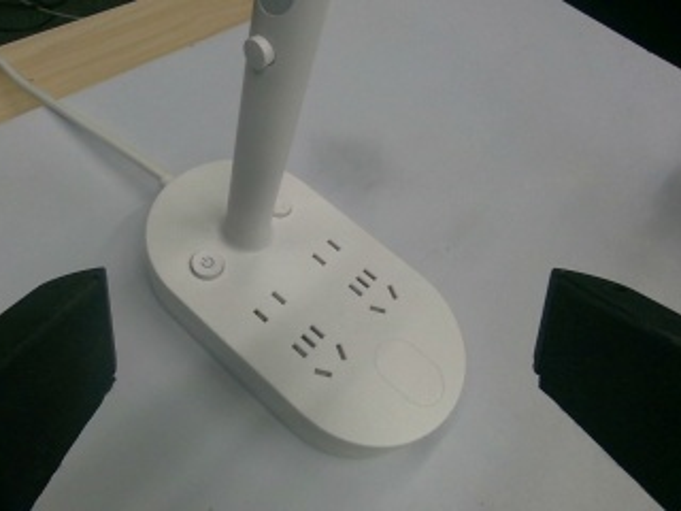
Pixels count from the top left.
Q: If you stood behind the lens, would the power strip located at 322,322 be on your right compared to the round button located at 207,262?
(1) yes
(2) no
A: (1) yes
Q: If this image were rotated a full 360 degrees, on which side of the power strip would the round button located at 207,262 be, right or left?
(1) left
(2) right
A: (1) left
